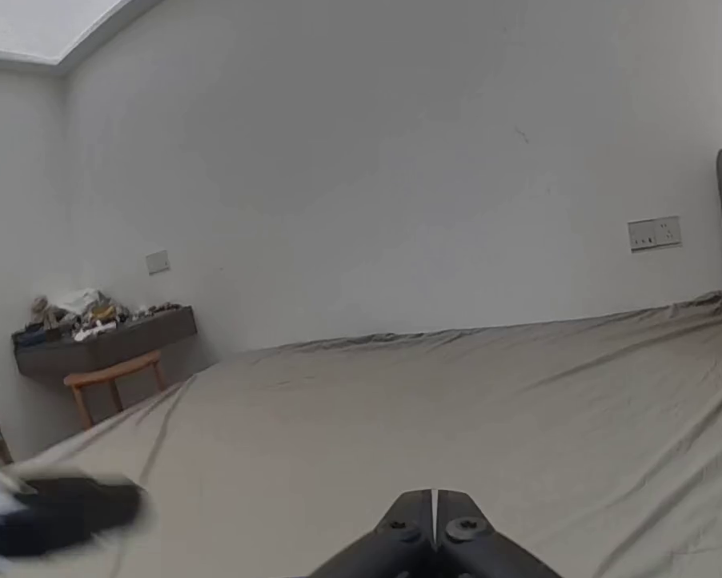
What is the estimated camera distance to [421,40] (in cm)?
148.2

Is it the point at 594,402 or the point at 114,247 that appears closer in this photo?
the point at 594,402

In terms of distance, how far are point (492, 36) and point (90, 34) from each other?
2216mm

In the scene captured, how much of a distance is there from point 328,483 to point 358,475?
55mm

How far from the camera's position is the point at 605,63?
1.23 metres

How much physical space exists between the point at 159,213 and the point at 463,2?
1.68 m

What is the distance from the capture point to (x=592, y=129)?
129.3cm

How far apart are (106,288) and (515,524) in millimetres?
2604

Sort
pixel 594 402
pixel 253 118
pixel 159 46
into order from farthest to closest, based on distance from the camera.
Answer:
pixel 159 46 → pixel 253 118 → pixel 594 402

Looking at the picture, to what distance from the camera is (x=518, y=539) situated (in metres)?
0.48

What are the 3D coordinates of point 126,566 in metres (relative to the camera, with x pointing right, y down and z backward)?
(-0.378, 0.412, -0.562)

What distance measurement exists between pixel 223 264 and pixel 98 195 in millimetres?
1067

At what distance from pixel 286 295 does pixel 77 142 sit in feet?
5.94

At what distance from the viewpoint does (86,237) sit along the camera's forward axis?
247.5 cm

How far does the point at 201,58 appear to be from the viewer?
1909 mm

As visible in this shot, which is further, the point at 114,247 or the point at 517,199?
the point at 114,247

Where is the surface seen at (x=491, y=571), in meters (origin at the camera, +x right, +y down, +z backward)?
(0.021, 0.050, -0.068)

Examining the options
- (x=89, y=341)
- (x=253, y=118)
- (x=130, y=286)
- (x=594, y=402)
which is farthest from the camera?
(x=130, y=286)

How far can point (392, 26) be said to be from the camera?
59.68 inches

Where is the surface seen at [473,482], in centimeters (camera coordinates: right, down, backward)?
(16.5, 29.8, -64.1)

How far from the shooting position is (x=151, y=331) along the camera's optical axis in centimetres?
193.3

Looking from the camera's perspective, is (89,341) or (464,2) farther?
(89,341)

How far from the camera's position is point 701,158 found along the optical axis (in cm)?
114.5
